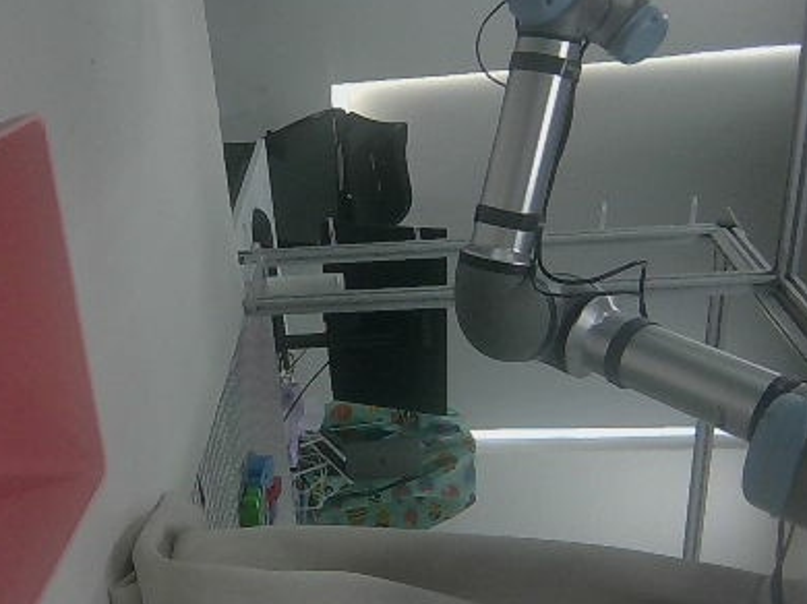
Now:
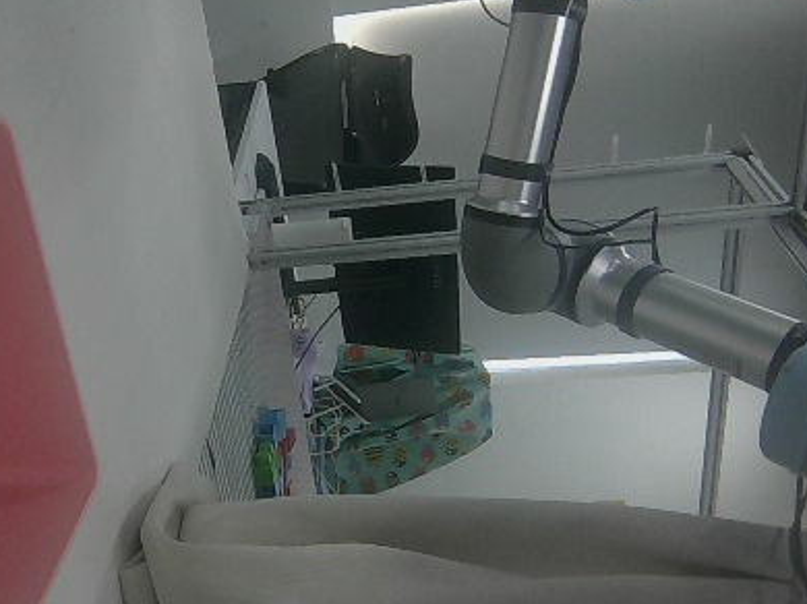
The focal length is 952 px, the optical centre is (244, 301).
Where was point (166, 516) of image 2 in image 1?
[158, 538]
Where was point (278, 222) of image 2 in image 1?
[272, 274]
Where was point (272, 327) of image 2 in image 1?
[263, 376]
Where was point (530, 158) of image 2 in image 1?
[524, 208]
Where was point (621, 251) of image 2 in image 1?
[609, 303]
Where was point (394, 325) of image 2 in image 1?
[382, 383]
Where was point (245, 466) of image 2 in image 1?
[233, 508]
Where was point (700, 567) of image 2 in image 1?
out of view
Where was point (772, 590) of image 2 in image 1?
out of view
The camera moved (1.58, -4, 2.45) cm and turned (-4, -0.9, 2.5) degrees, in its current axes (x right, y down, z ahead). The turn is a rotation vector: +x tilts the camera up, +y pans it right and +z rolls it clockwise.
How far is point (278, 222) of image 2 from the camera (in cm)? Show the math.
Same point in image 1: (272, 274)
Lens distortion: small
With the camera's turn undone = (272, 274) rotated by (4, 0.9, -2.5) degrees = (284, 206)
Parallax in y = 206 - 222 = -16 px
Pixels from centre = 206 - 301 = -95 px
Depth = (focal length · move down - pixels from centre · move ahead) / parallax = (952 · (-4) - (-95) · 2.45) / (-16) = (-3808 - (-232.75)) / (-16) = -3575.25 / (-16) = 223.5 cm
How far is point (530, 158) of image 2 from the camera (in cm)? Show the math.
Same point in image 1: (524, 208)
Lens distortion: small
With the camera's turn undone = (524, 208) rotated by (4, 0.9, -2.5) degrees = (537, 127)
Parallax in y = 127 - 158 = -31 px
Pixels from centre = 127 - 301 = -174 px
Depth = (focal length · move down - pixels from centre · move ahead) / parallax = (952 · (-4) - (-174) · 2.45) / (-31) = (-3808 - (-426.3)) / (-31) = -3381.7 / (-31) = 109.1 cm
